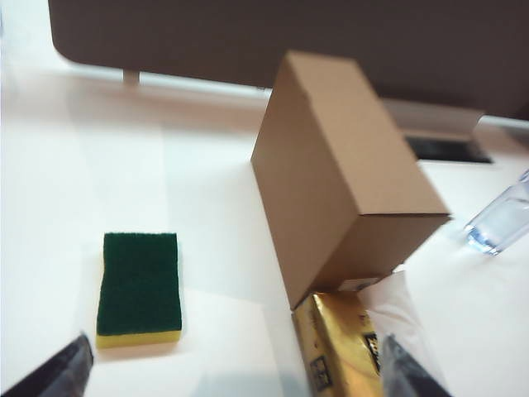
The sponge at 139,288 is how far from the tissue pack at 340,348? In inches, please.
7
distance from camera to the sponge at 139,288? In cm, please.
35
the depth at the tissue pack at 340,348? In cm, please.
33
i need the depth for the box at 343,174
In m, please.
0.31
